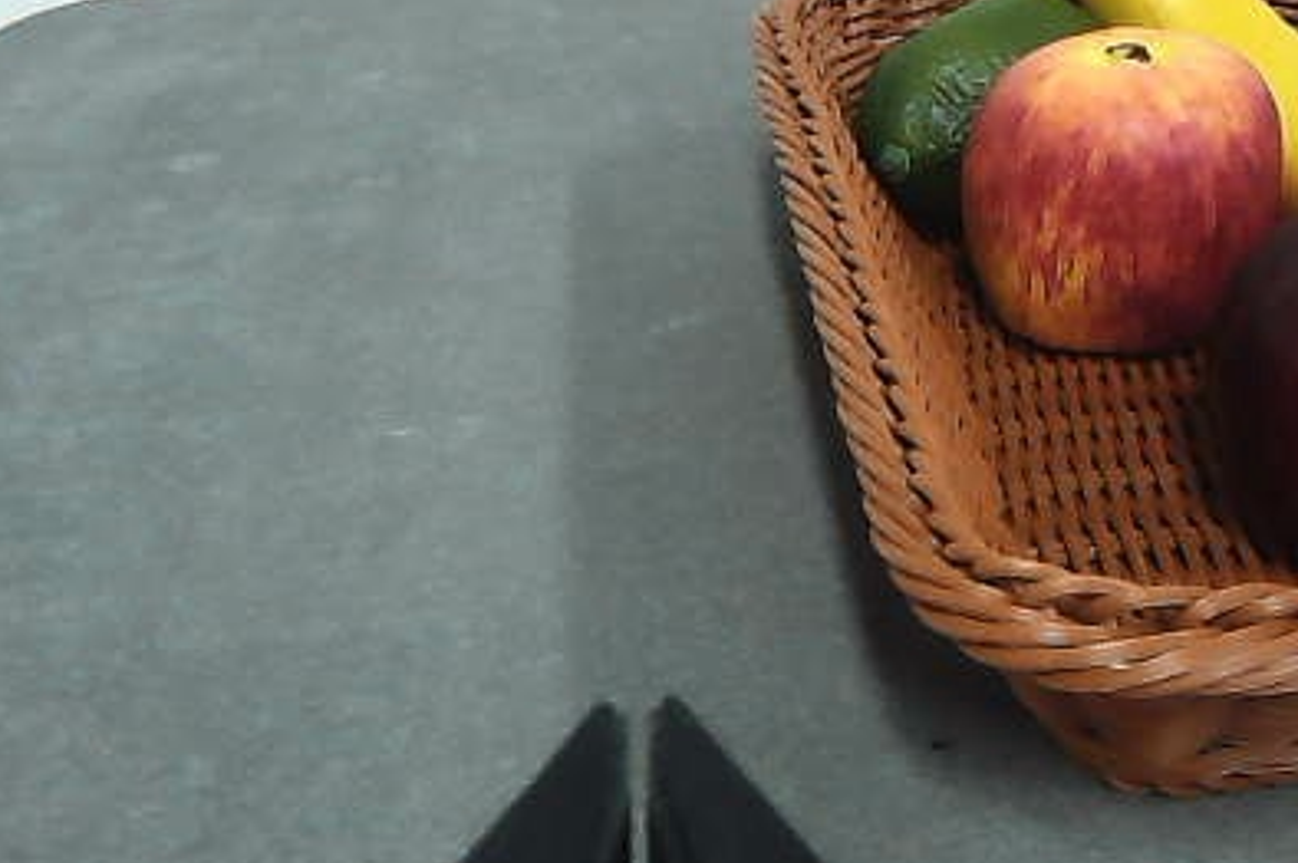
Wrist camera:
Teleop here, how wide is the red-orange apple @ (x=1125, y=156) so I can set the jaws (inches)? Number only. 2.6
Now find how far the green fruit @ (x=927, y=87) is from the wicker basket @ (x=1045, y=515). In inches, please. Number only. 5.0
Camera-to-green fruit range (inches)? Number only. 15.0
